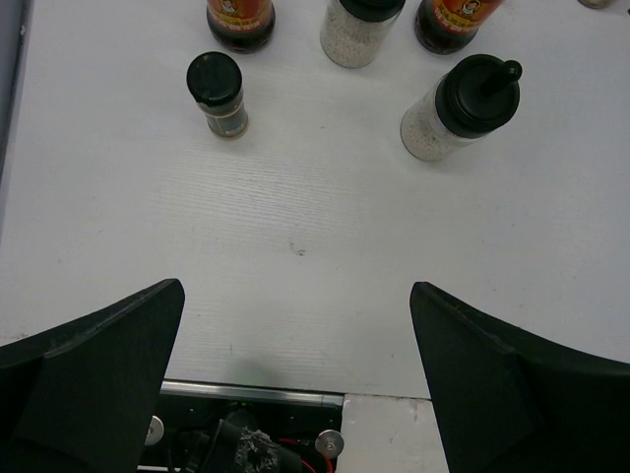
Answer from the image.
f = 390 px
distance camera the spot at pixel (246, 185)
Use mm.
383

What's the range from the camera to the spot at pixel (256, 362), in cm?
38.0

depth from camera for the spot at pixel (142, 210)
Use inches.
14.7

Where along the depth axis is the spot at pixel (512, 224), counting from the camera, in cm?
41.1

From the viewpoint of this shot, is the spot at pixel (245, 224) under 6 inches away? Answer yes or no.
no

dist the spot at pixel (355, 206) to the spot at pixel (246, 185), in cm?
11.2

